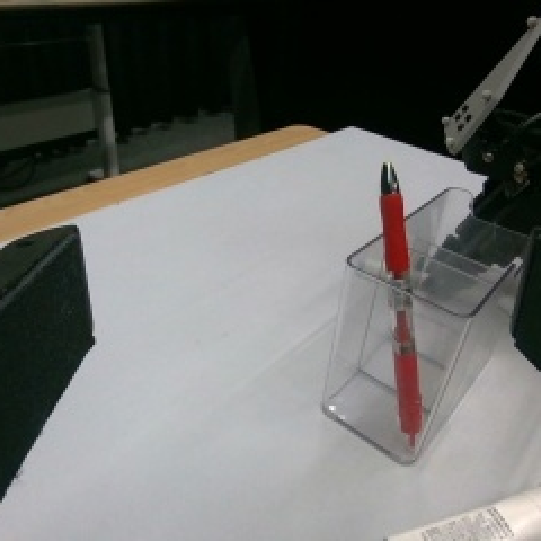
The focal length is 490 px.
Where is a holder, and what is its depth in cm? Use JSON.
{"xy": [456, 316], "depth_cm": 20.0}
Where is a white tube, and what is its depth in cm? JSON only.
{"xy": [535, 515], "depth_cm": 21.3}
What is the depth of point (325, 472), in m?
0.253
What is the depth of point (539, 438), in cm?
27.6
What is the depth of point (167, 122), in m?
2.588
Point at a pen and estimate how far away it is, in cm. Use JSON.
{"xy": [391, 199], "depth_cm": 24.2}
